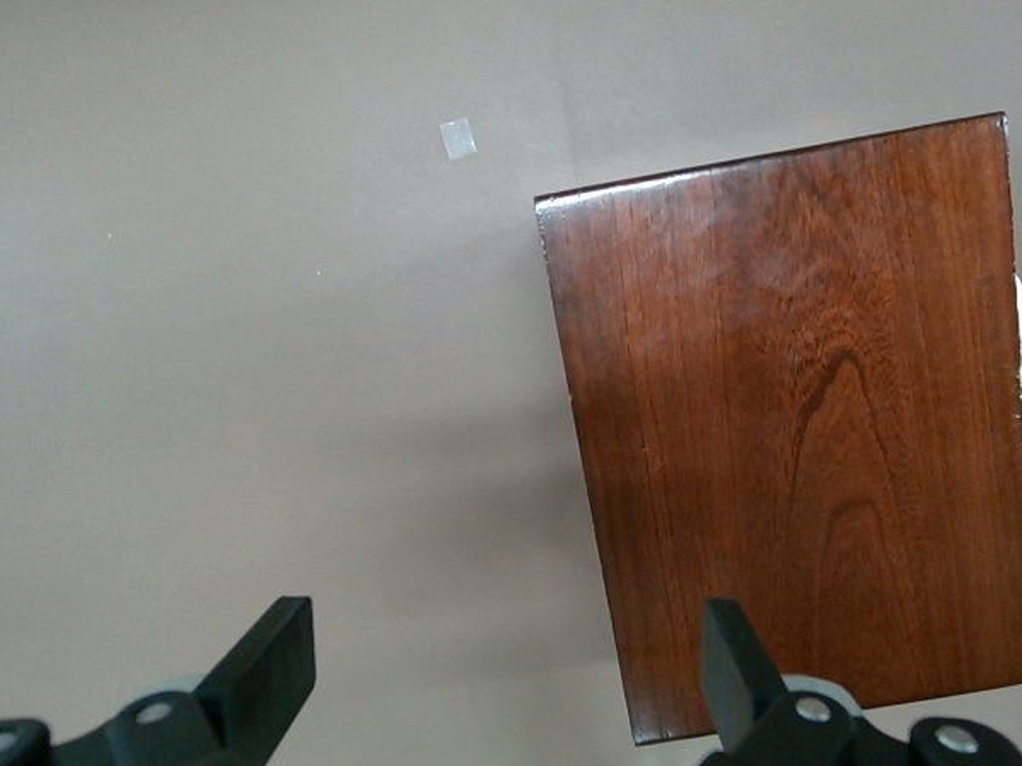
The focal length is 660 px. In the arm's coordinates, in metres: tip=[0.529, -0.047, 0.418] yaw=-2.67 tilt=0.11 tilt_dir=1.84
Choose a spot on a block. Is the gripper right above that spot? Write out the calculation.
Block: pixel (787, 326)
Spot straight below the gripper: (549, 341)
Gap right in the image ≈ 0.139 m
Gap up in the image ≈ 0.039 m
Image right, in the arm's axes = (cos(yaw), sin(yaw)) = (cos(-2.67), sin(-2.67)) = (-0.891, -0.454)
Image up, in the arm's axes = (-sin(yaw), cos(yaw)) = (0.454, -0.891)
Move = gap right × image right + gap up × image up = 0.139 × (-0.891, -0.454) + 0.039 × (0.454, -0.891) = (-0.106, -0.098) m
Goal = tip + move = (0.529, -0.047) + (-0.106, -0.098) = (0.423, -0.145) m
Length of the move = √((-0.106)² + (-0.098)²) = 0.144 m
Lined up (within 0.02 m)? 0.144 ≥ 0.02, so no
